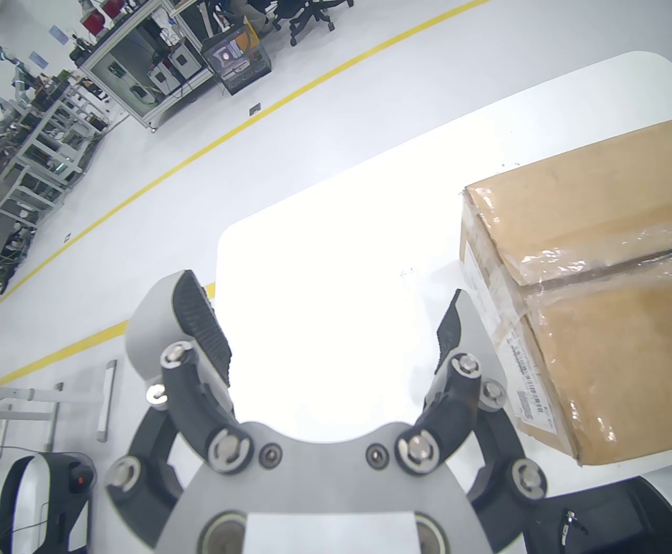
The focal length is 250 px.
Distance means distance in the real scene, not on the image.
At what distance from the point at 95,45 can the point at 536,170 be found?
3.87 meters

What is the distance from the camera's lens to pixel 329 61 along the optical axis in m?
1.95

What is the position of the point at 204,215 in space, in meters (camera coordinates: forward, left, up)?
(1.806, 0.894, 0.467)

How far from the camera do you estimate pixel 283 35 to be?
250.8 cm

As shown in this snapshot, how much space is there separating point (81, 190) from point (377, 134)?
4.18m

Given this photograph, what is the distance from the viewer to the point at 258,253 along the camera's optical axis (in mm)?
563

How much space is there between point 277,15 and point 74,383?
3.72 metres

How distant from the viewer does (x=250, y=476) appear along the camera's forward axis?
5.5 cm

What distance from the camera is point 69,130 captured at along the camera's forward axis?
11.511 feet

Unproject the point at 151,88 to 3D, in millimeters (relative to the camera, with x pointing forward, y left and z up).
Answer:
(2593, 1936, 2110)

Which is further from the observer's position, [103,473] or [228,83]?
[228,83]

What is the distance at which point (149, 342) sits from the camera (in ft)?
0.27

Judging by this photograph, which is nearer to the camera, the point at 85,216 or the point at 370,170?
the point at 370,170

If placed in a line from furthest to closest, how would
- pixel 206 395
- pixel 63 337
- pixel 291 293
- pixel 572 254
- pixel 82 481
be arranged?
pixel 63 337, pixel 82 481, pixel 291 293, pixel 572 254, pixel 206 395

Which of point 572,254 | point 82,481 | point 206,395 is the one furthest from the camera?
point 82,481

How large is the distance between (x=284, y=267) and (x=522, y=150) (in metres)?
0.47

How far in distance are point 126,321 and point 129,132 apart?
10.363 ft

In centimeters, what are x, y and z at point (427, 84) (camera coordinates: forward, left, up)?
(143.5, -59.4, 116.7)

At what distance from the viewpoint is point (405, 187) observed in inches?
18.55

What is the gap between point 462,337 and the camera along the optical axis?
0.312 feet

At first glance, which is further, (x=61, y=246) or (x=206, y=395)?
(x=61, y=246)

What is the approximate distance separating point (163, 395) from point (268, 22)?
3.77 meters

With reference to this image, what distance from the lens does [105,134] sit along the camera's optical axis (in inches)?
151.66
